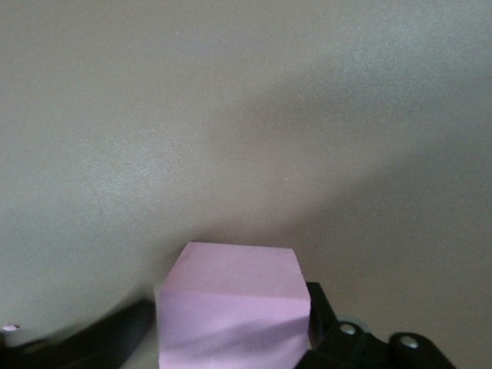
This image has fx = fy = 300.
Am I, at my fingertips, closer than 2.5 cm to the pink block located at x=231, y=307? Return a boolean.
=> False
